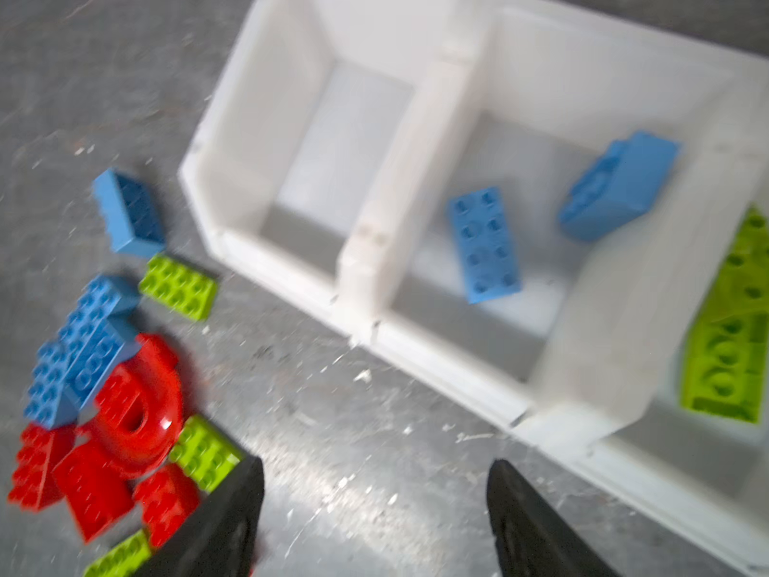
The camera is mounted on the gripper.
### Should an alarm that triggers when the lime green brick near (128, 556) is left of the gripper in the camera view stay silent? Return JSON.
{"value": "no"}

### If the image centre were the origin and the x-axis pointed right, would the lime green brick near (128, 556)'s x value be negative or positive? Return JSON.
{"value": "negative"}

### When the blue lego near (615, 191) is pulled away from the lime green lego near (173, 285), which side of the blue lego near (615, 191) goes last, right or left? Return JSON.
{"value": "left"}

### If the blue brick near (122, 195) slides left in the image, does the sideways gap between it and the blue lego near (615, 191) get smaller? Return JSON.
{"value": "no"}

### Which of the lime green brick near (128, 556) or the blue lego near (615, 191) leaves more empty space between itself and the top of the image? Return JSON.
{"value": "the lime green brick"}

